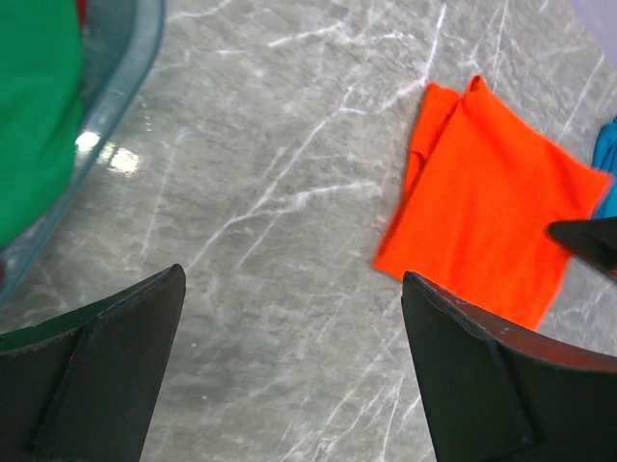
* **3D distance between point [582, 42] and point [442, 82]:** 12.3 in
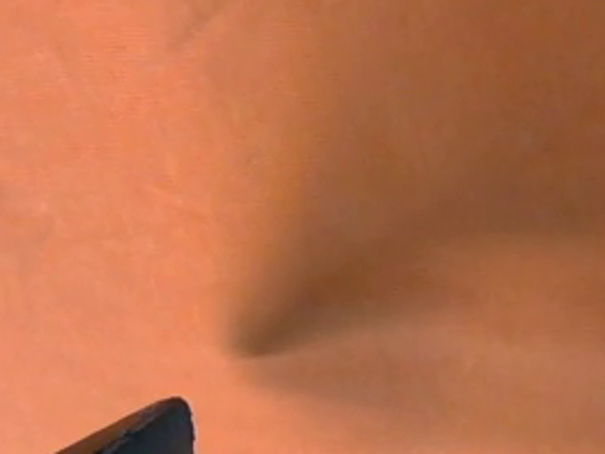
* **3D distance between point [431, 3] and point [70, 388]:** 4.4 in
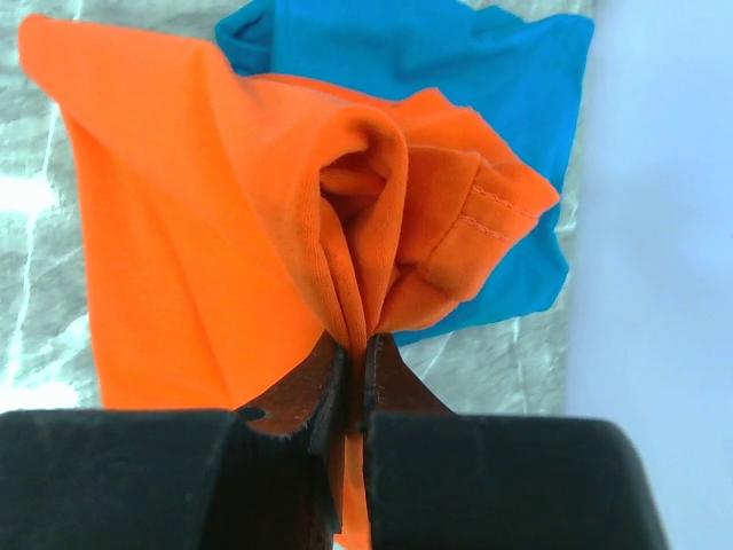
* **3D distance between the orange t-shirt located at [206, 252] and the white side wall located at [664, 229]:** 13.0 in
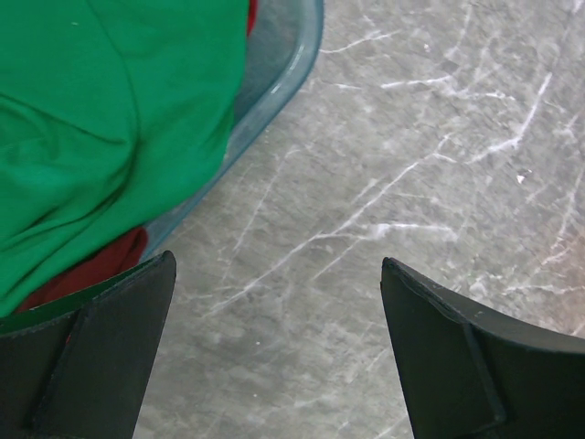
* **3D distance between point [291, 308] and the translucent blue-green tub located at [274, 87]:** 7.1 in
